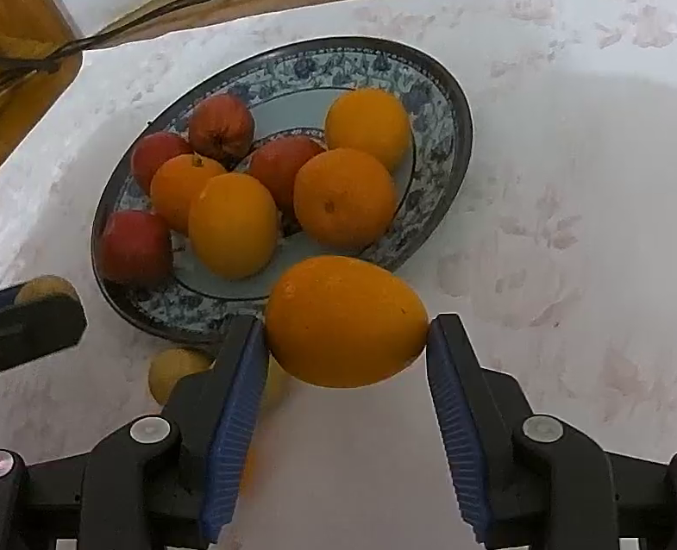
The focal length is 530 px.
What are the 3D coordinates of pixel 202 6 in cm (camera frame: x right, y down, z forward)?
(-12.1, -23.0, 41.0)

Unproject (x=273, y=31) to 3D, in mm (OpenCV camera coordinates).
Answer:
(-44, -161, 328)

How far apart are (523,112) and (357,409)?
0.142m

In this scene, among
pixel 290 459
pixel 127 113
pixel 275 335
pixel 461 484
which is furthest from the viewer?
pixel 127 113

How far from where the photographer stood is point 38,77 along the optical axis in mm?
467

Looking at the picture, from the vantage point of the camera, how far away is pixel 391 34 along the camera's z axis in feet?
0.916

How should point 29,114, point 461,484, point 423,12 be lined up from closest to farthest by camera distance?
point 461,484, point 423,12, point 29,114

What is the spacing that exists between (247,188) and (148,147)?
0.253 ft

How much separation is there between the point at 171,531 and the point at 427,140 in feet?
0.588

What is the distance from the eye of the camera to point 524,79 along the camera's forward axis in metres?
0.223

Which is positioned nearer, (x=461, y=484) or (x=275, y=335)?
(x=461, y=484)

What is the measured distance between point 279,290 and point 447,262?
81 millimetres

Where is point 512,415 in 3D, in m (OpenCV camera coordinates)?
(0.030, 0.025, 0.087)

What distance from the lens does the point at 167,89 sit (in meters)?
0.325

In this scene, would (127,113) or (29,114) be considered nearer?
(127,113)

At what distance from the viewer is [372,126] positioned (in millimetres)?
193

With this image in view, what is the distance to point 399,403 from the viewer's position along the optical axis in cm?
16.3

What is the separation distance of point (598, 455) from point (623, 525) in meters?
0.013

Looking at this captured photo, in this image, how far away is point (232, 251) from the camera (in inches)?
7.29

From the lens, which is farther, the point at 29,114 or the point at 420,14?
the point at 29,114

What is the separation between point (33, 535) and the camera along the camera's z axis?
0.067 meters

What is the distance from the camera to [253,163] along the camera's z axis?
0.675 ft

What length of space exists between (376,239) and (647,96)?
5.32 inches
